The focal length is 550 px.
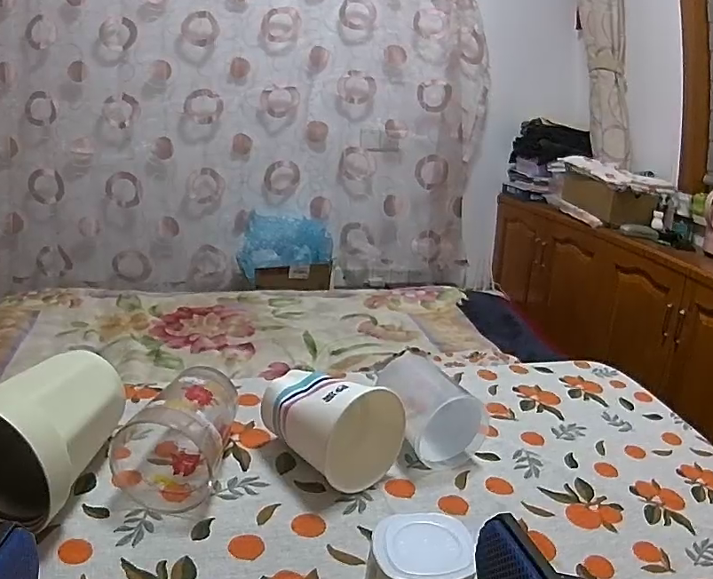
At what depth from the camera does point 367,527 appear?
0.310 metres

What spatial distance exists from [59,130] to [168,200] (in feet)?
1.803

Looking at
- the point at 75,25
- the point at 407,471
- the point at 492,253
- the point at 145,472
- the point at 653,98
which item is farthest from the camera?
the point at 492,253

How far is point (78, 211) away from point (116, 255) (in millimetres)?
248

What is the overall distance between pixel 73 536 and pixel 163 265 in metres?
2.030

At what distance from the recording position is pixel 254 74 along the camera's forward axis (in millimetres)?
2075

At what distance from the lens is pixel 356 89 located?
7.182 ft

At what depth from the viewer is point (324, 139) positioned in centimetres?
222.6

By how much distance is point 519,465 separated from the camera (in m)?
0.383

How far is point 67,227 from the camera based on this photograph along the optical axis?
2.013m

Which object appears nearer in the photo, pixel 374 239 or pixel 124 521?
pixel 124 521

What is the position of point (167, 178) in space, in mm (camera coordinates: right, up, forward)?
(-746, 468, 2091)

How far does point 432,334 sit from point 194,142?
129.3 centimetres

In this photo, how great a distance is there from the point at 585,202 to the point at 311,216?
1.120m

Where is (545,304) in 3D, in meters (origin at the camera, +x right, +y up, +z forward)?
(0.781, -0.041, 2.160)

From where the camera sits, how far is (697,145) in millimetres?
1784

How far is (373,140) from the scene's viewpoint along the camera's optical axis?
2.263 meters

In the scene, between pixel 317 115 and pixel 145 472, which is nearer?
pixel 145 472

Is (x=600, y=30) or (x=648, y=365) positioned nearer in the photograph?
(x=648, y=365)

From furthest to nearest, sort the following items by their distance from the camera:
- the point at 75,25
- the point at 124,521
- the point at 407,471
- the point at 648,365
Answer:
the point at 75,25
the point at 648,365
the point at 407,471
the point at 124,521

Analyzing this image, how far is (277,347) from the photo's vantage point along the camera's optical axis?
1234 mm

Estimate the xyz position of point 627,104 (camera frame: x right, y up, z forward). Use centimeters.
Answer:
(122.0, 84.3, 211.9)

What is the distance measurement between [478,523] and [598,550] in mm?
84
